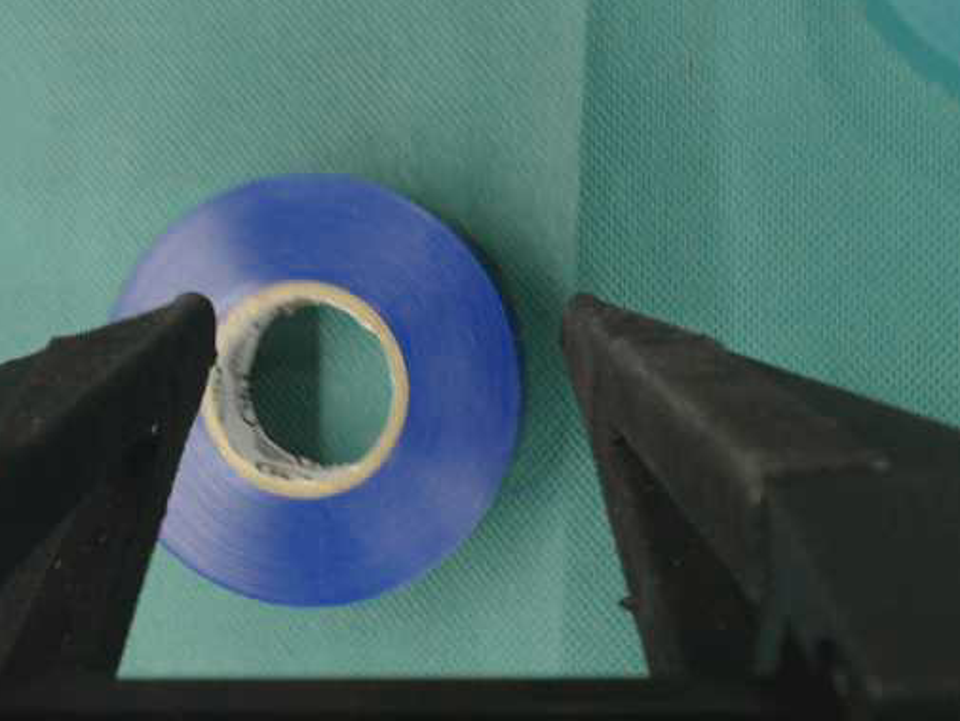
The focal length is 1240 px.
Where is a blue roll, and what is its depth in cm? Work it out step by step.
Position in the image: (282, 529)
Edge pixels: (283, 178), (371, 597)
Span in the image = √((371 − 283)² + (597 − 178)²) = 428 px
Physical span ≈ 7.0 cm
Distance = focal length × physical span ÷ span in the image = 1240 × 7.0 ÷ 428 = 20.3 cm
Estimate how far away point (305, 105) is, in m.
0.228
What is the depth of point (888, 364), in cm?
20.7
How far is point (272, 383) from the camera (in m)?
0.227
